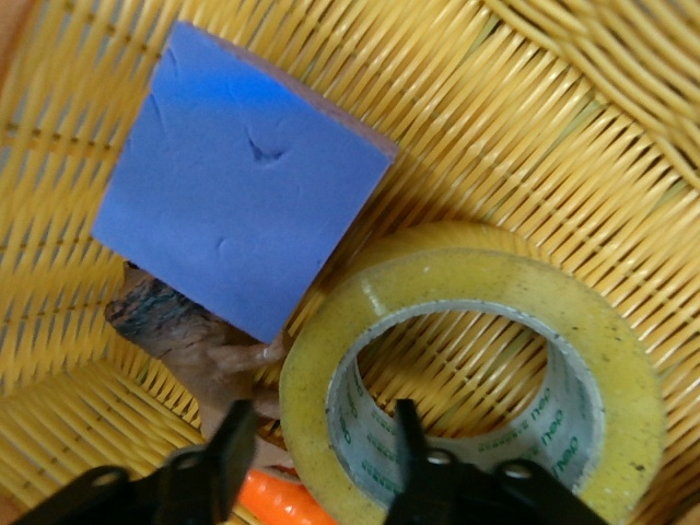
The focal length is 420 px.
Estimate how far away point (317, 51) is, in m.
0.140
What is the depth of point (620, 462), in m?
0.118
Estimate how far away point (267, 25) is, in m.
0.140
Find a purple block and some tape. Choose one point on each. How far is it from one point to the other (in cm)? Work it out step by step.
Purple block: pixel (244, 175), depth ≈ 9.8 cm
Tape: pixel (592, 427), depth ≈ 12.0 cm
Gap across the image ≈ 11.5 cm
Depth gap = 12.0 - 9.8 = 2.2 cm
Total distance = √(gap across the image² + depth gap²) = √(11.5² + 2.2²) = 11.7 cm
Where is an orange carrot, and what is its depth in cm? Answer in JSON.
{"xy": [278, 502], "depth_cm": 17.6}
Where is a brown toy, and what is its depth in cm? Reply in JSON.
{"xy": [212, 358], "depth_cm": 15.3}
